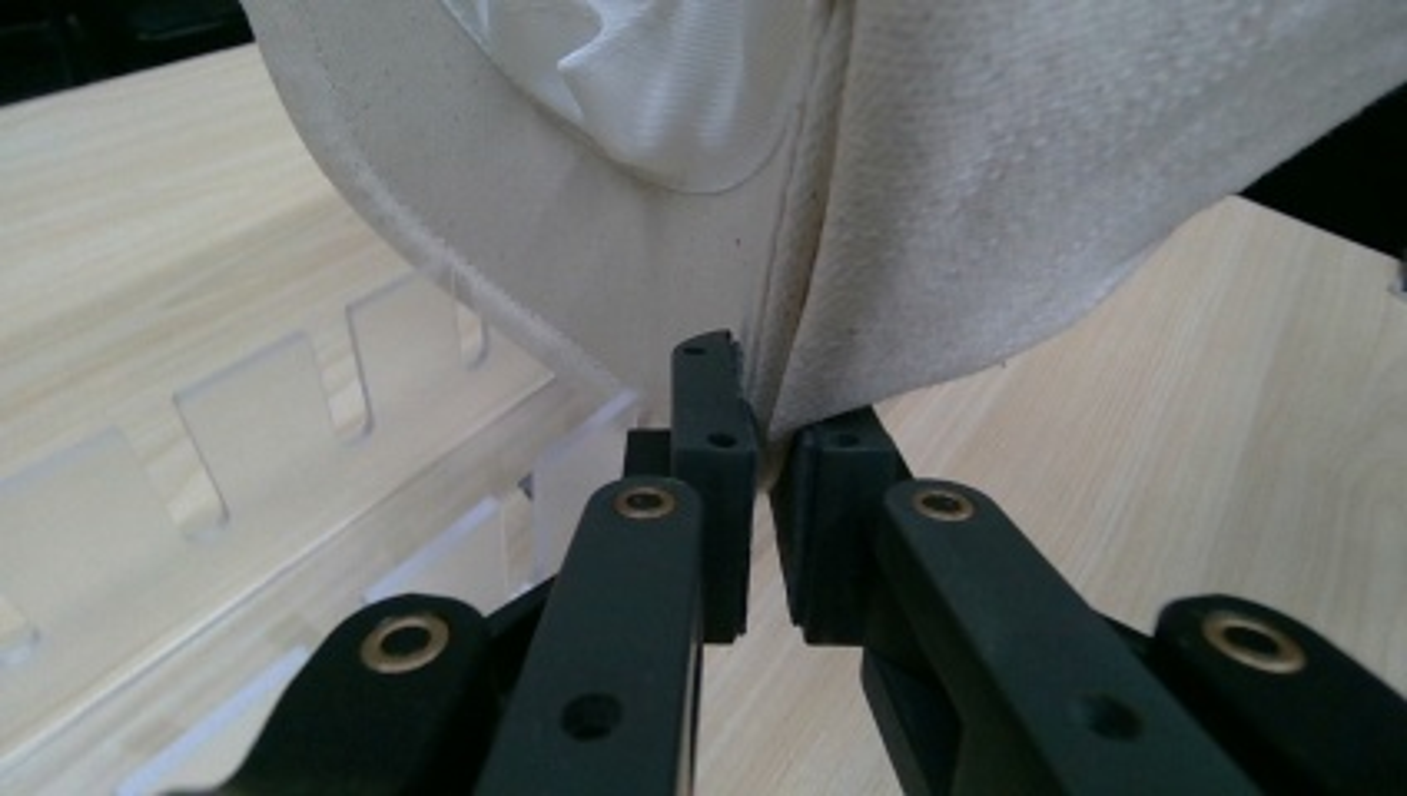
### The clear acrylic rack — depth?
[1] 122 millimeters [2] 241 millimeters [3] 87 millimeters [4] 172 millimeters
4

